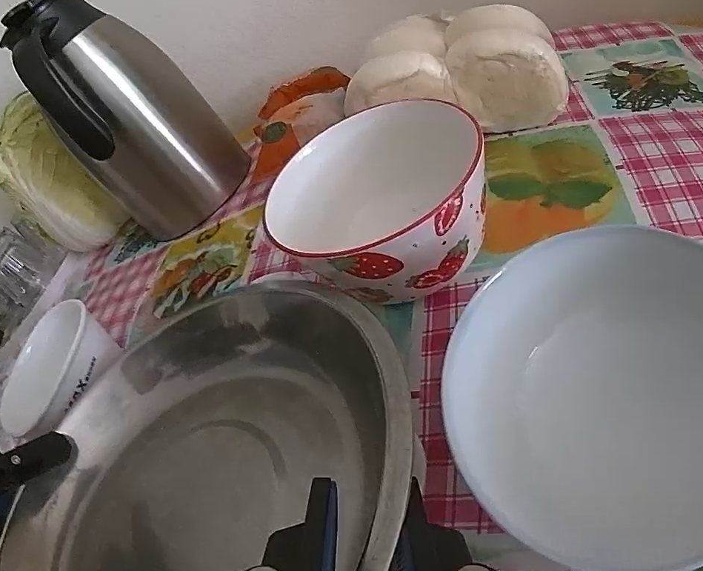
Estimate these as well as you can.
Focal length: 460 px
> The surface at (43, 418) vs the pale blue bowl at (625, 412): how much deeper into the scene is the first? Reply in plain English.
Something like 10.3 centimetres.
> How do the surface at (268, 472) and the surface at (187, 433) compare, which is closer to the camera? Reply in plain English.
The surface at (268, 472) is in front.
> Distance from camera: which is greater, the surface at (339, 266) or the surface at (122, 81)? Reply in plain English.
Probably the surface at (122, 81).
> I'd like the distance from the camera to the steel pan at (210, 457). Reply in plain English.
Estimated at 17.6 centimetres.
